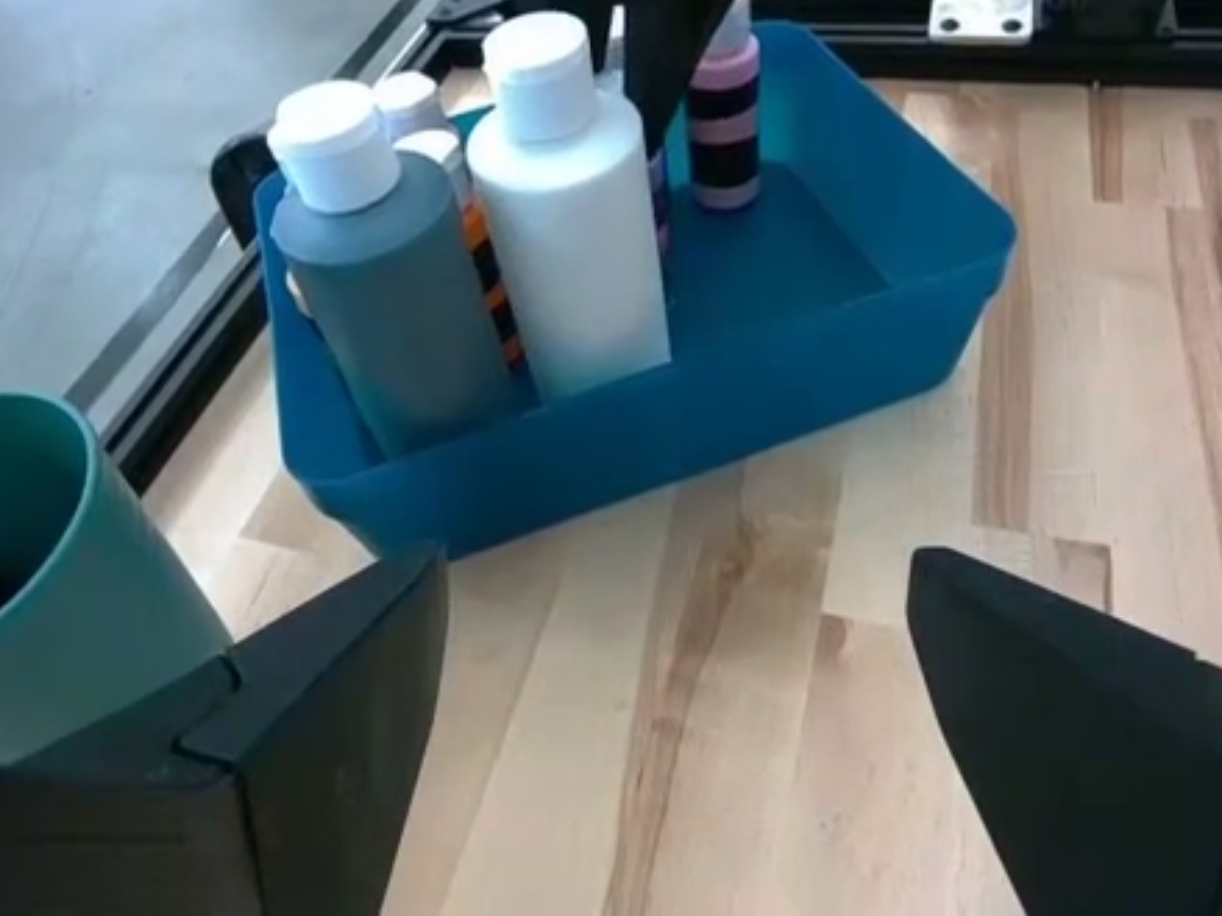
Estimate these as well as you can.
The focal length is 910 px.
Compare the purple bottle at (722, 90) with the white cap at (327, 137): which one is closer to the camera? The white cap.
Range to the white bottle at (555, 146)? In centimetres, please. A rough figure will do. 24 cm.
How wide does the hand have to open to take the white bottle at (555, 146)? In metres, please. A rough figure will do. 0.04 m.
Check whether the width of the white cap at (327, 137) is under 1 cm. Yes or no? No.
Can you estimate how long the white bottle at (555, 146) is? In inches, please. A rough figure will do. 4 in.
